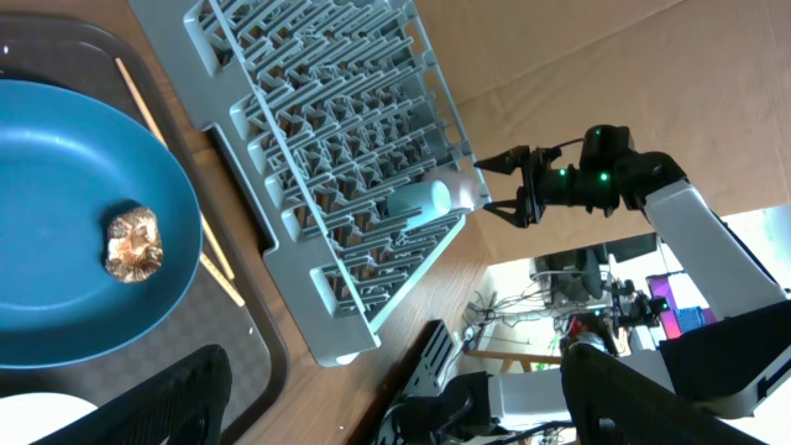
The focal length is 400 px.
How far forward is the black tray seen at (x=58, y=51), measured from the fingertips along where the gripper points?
Along where the gripper points, the separation between its tips and the black tray seen at (x=58, y=51) is 30.4 cm.
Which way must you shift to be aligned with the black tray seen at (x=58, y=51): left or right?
To center on the black tray seen at (x=58, y=51), the arm must translate left.
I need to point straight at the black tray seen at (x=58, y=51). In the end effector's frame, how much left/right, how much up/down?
To center the black tray seen at (x=58, y=51) on the tool axis, the gripper moves 29.5 cm left and 5.4 cm up.
